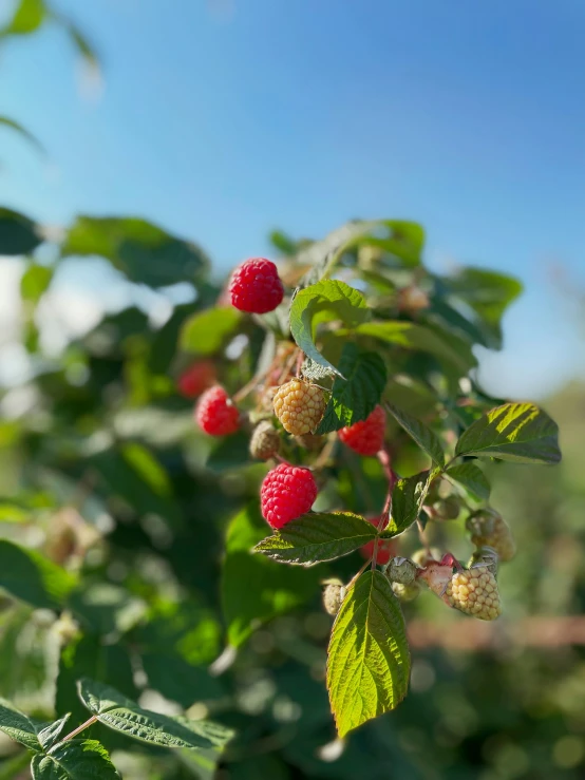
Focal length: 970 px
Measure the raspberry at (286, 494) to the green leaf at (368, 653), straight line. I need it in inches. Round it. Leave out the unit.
2
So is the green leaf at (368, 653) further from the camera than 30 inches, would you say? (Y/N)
N
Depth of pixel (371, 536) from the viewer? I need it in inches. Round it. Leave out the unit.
12
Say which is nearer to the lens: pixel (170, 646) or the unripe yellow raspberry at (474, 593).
unripe yellow raspberry at (474, 593)
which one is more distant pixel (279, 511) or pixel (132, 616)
pixel (132, 616)
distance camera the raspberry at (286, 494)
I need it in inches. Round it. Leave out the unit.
12
